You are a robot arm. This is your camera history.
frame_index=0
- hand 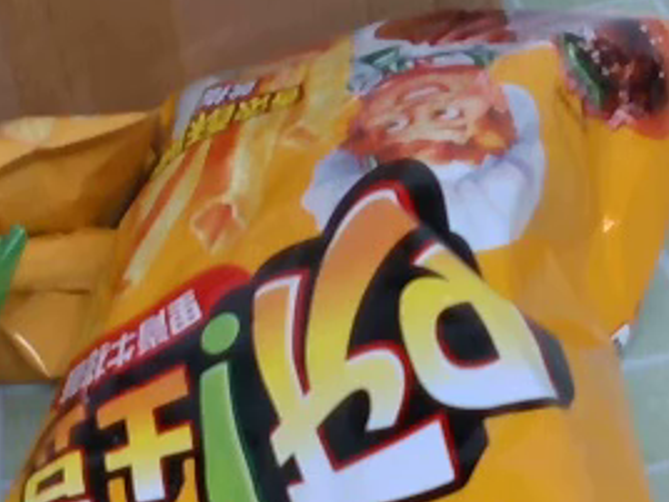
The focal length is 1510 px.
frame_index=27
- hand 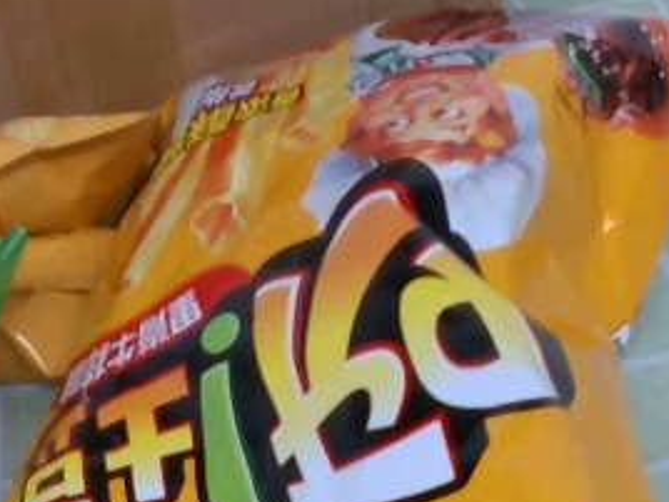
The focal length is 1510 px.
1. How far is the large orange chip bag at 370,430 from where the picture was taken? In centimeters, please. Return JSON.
{"value_cm": 29.4}
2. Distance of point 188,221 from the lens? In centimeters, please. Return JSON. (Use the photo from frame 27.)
{"value_cm": 36.1}
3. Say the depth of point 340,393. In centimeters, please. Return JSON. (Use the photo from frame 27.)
{"value_cm": 30.1}
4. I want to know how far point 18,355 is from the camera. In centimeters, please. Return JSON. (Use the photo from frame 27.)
{"value_cm": 39.6}
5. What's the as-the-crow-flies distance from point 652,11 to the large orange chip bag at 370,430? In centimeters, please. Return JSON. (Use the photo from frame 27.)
{"value_cm": 29.4}
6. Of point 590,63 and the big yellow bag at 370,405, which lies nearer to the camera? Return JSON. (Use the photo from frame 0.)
{"value": "big yellow bag at 370,405"}
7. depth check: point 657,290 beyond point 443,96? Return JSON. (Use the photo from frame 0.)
{"value": true}
